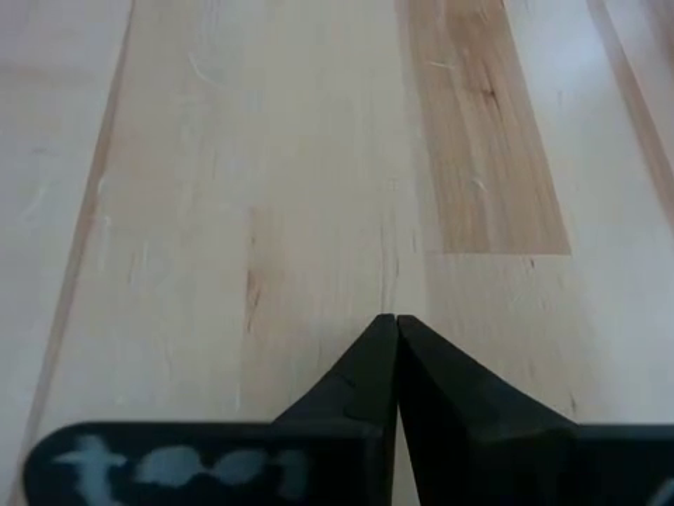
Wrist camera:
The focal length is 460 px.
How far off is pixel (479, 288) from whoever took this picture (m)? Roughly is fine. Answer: 0.12 m
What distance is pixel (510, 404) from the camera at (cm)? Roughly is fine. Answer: 6 cm
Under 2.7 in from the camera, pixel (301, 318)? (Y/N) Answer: N
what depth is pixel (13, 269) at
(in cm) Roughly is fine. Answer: 11 cm
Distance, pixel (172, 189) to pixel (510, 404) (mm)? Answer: 97 mm
